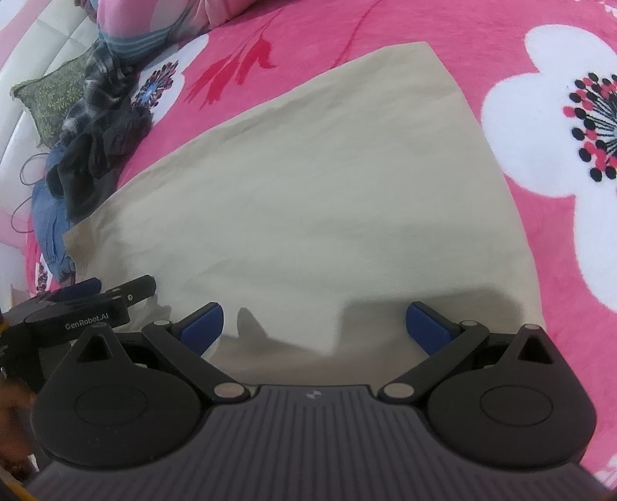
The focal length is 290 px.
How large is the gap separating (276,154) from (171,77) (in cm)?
28.7

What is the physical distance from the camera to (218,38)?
28.8cm

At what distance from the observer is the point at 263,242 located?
0.18m

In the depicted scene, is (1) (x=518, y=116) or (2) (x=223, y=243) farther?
(2) (x=223, y=243)

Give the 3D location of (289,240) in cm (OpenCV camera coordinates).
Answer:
(-1.4, -1.0, 17.7)

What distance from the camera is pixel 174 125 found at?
0.27m

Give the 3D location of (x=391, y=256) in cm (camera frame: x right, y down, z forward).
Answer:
(4.3, 0.0, 15.2)

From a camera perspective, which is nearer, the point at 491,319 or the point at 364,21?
the point at 491,319

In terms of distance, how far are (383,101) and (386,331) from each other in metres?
0.14

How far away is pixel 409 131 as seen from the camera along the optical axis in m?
0.16

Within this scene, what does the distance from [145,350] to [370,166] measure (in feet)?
0.49

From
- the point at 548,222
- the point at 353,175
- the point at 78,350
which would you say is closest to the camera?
the point at 78,350

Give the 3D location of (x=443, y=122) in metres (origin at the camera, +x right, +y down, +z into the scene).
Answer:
(0.080, -0.083, 0.149)

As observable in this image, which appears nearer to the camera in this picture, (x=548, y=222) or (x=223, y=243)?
(x=548, y=222)

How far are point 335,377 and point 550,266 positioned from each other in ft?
0.45

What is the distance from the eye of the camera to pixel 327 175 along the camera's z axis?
0.17 m

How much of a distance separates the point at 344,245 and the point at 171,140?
0.763 feet

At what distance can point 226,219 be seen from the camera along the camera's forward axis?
0.20 metres

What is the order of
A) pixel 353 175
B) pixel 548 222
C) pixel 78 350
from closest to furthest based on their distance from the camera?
pixel 78 350, pixel 548 222, pixel 353 175

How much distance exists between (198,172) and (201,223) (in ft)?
0.17

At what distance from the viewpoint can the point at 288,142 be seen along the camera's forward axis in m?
0.19

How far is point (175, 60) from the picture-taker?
327 millimetres

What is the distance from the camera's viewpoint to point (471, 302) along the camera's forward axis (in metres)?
0.13
